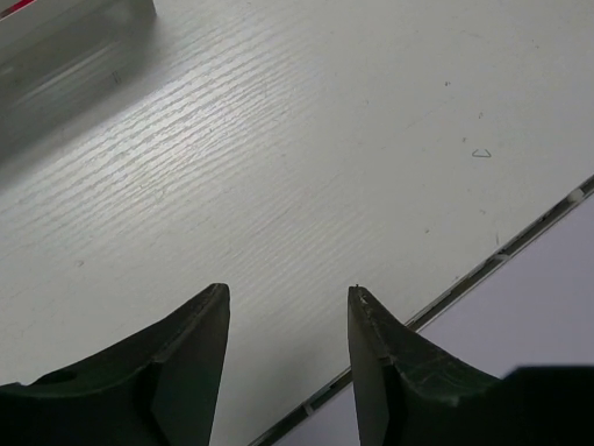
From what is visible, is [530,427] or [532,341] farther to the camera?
[532,341]

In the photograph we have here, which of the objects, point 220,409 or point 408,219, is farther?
point 408,219

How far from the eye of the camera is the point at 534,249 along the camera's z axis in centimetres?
27.8

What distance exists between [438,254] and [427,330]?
0.045m

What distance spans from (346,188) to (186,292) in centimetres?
10.6

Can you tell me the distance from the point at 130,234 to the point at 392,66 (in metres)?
0.175

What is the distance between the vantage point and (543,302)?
27.9 centimetres

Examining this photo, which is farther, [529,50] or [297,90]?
[529,50]

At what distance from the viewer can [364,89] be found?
266 mm

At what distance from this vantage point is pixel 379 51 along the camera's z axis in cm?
26.9

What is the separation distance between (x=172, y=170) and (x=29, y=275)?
9.0cm

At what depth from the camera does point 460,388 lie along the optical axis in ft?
0.219

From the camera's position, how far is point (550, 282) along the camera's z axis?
0.918ft

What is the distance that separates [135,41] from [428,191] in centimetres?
18.2

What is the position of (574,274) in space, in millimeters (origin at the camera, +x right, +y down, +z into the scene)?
(176, 32, 283)

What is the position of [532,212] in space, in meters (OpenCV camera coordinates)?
(0.147, -0.006, 0.282)

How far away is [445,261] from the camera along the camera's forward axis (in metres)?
0.270

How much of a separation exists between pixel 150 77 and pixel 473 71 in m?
0.188

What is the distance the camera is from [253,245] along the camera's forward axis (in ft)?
0.826

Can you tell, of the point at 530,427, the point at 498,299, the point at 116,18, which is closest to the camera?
the point at 530,427

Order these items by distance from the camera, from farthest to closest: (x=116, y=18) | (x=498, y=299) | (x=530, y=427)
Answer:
(x=498, y=299), (x=116, y=18), (x=530, y=427)

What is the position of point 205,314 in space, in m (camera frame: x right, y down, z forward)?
(-0.024, 0.024, 0.117)

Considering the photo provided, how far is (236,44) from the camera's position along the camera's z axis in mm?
255
